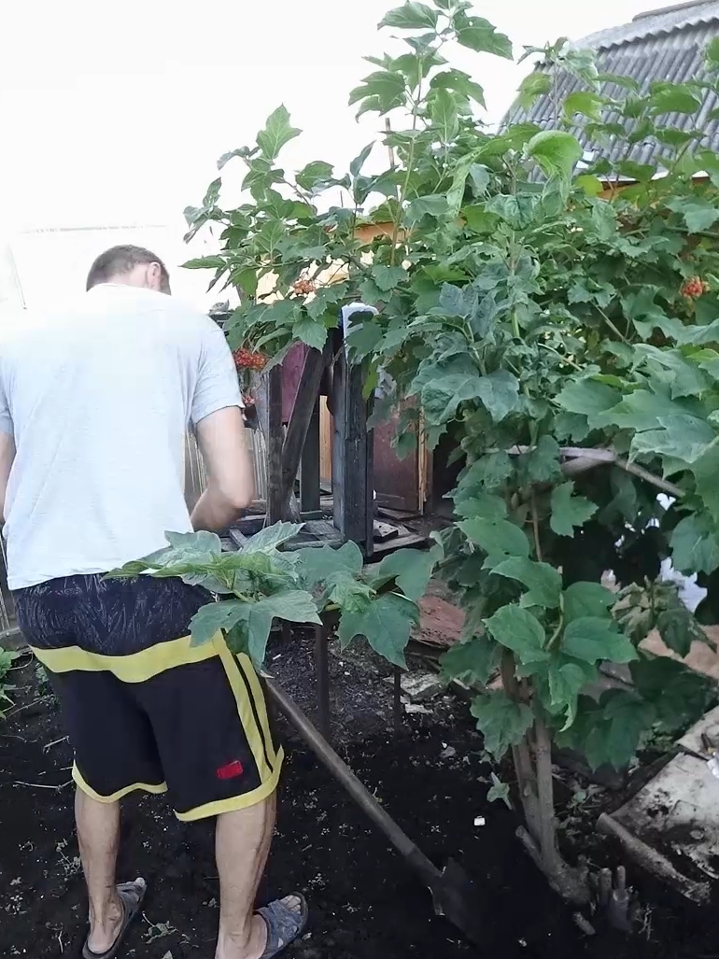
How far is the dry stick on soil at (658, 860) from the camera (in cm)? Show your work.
Endpoints: (596, 821), (708, 900)
True size: about 38.8 cm
Size in the image = sqrt((708 - 596)^2 + (900 - 821)^2) = 137 px
Focal length: about 900 px
Depth = focal length * true size / size in the image = 900 * 38.8 / 137 = 254.9 cm
